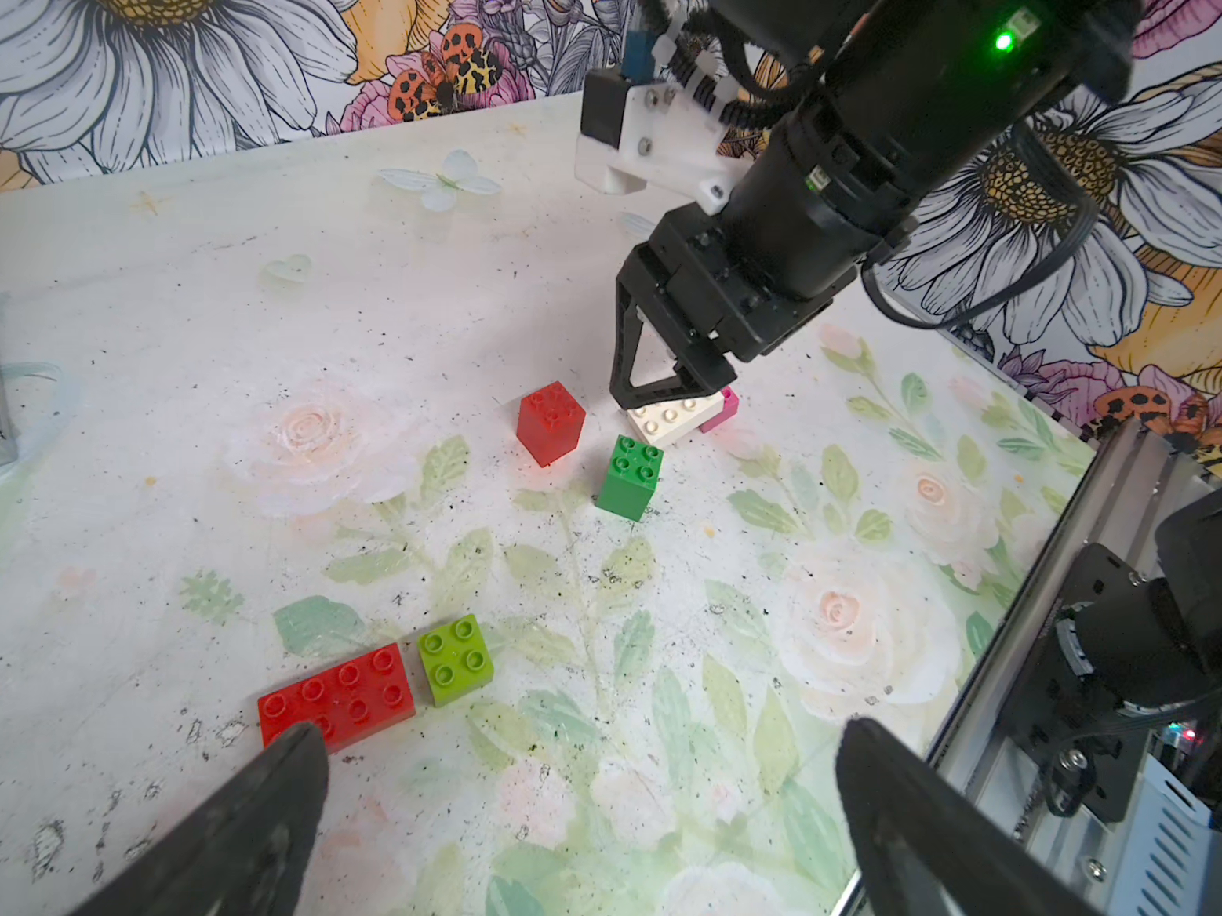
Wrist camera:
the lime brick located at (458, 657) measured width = 3 centimeters
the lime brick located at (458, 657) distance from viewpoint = 26 centimeters
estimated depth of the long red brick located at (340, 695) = 25 centimeters
